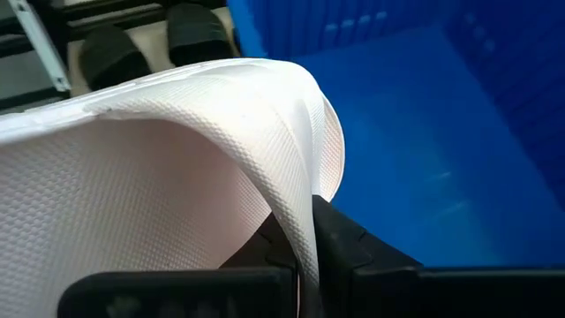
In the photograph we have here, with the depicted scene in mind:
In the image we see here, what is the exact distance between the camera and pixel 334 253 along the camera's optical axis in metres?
0.068

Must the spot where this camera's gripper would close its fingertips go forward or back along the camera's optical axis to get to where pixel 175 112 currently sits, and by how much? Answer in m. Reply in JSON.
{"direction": "back", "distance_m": 0.039}

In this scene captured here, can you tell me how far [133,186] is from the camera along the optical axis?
4.80 inches

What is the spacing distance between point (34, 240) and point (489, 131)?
593 mm

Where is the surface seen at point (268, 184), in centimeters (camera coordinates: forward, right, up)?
(7.3, -0.3, -0.7)

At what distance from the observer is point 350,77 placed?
0.525 m

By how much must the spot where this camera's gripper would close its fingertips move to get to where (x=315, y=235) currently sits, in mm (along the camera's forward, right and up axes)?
(-27, -1, -4)

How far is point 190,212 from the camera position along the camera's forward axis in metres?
0.139

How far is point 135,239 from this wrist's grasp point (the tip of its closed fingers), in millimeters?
80

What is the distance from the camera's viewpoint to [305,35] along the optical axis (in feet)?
1.612

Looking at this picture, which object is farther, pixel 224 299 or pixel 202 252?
pixel 202 252

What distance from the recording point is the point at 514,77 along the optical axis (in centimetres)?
45.7

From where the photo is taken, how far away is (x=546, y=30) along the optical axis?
0.400 m

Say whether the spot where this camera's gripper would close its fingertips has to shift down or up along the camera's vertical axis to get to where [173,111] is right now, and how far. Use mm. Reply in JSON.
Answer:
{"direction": "up", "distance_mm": 30}

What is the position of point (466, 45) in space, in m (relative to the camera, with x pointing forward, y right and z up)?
(0.522, 0.339, 0.205)

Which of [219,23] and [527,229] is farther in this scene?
[219,23]

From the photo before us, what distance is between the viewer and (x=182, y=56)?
1.623 feet

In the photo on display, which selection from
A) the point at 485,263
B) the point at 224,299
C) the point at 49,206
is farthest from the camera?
the point at 485,263

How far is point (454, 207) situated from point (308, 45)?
0.359 m

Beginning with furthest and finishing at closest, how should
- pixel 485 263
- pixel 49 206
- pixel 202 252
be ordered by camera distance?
pixel 485 263
pixel 202 252
pixel 49 206

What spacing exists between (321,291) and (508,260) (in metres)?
0.467

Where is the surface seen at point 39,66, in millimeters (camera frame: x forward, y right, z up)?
(540, -459, 172)

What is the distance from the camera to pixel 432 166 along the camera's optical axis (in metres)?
0.464

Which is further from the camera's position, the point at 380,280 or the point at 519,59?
the point at 519,59

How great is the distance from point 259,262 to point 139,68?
1.739ft

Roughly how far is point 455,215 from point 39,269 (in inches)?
19.11

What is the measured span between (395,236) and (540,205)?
0.779 feet
